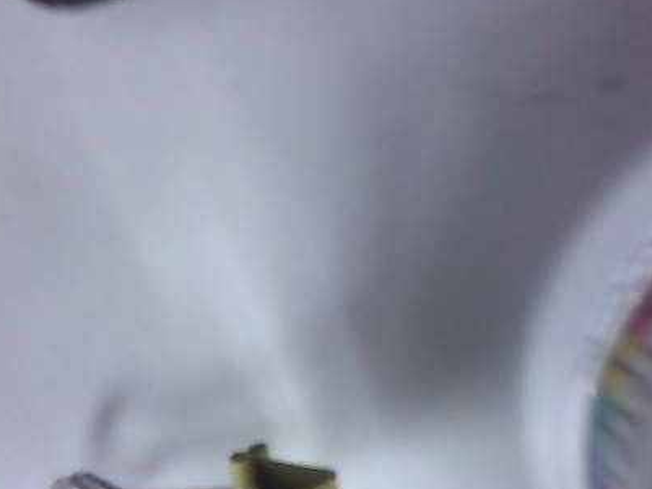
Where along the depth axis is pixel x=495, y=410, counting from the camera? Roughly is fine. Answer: From where the picture was taken, pixel x=495, y=410 is about 0.12 m away.
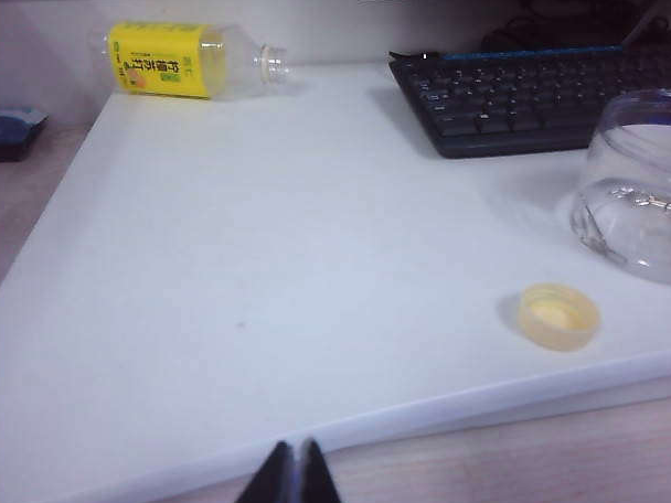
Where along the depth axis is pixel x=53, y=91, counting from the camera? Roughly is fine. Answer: From where the picture was taken, pixel x=53, y=91 is about 0.54 m away.
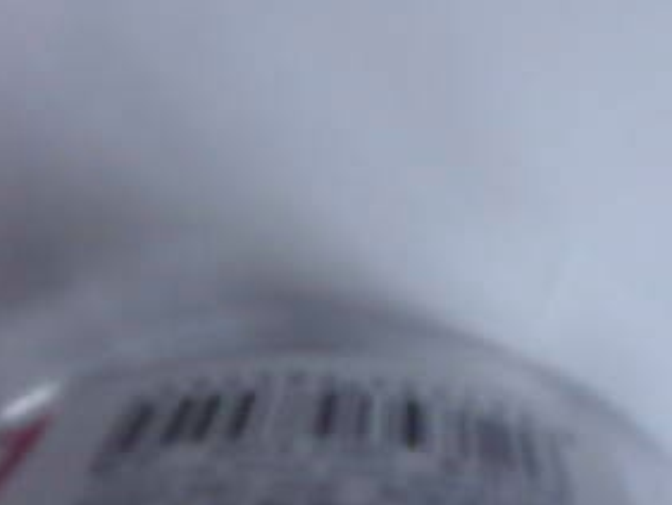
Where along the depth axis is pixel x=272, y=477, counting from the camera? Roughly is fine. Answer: From where the picture was taken, pixel x=272, y=477 is about 0.10 m away.
